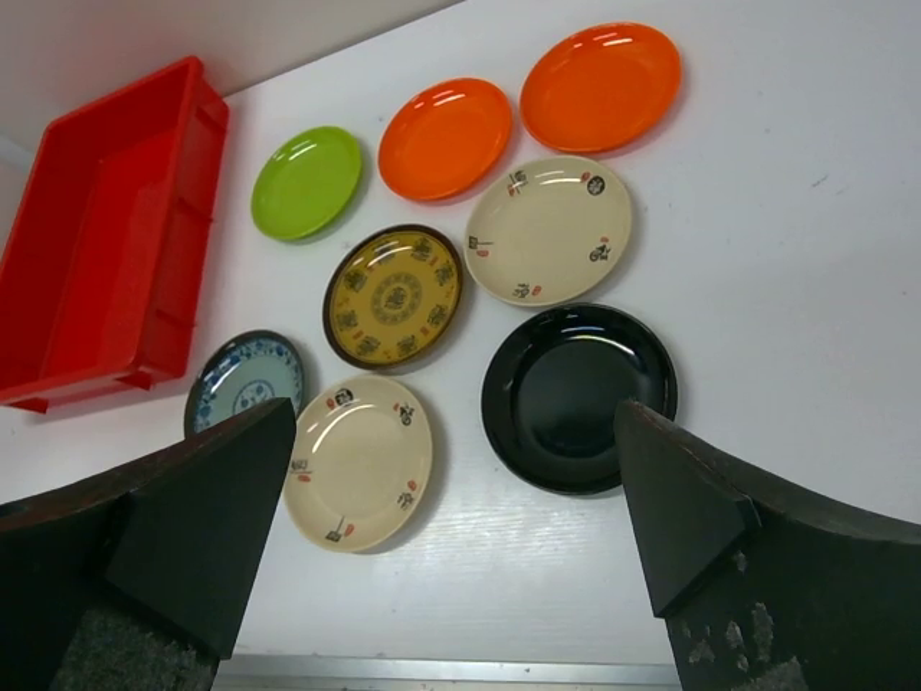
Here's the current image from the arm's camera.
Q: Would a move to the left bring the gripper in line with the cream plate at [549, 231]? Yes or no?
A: No
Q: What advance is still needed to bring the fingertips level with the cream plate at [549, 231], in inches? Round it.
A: Depth-wise, along the approach, the cream plate at [549, 231] lies in front of the fingers by 13 in.
